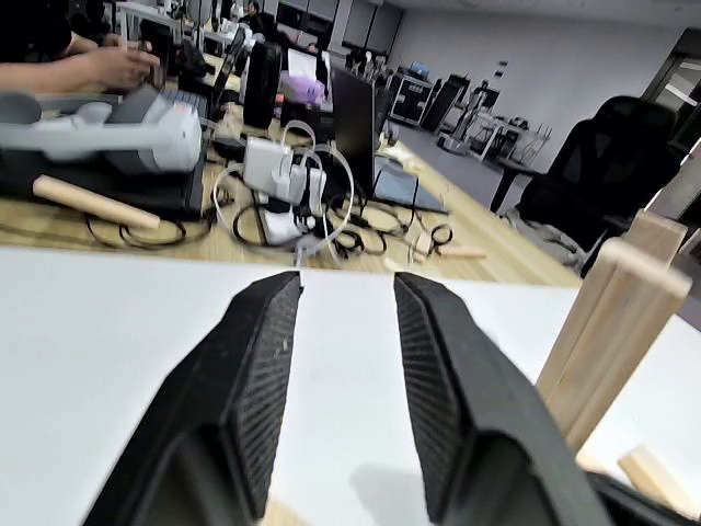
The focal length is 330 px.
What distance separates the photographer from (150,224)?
457 mm

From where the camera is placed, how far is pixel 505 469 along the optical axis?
5.8cm

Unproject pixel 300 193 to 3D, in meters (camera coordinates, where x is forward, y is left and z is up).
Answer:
(0.527, 0.077, 0.127)

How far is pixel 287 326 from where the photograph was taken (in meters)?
0.079

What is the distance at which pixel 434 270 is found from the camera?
0.647m

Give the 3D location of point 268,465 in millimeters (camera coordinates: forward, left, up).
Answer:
(67, 16, -39)

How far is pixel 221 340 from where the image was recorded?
6.4 cm

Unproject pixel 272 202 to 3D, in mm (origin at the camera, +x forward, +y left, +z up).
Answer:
(517, 120, 111)

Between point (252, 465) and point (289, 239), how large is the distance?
477 millimetres

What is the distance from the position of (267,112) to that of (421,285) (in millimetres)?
1025

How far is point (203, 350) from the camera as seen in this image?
0.206 ft

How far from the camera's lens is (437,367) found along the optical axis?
63mm

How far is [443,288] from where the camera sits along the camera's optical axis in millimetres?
82

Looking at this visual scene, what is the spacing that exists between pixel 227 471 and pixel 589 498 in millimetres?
58

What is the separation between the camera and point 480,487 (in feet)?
0.206
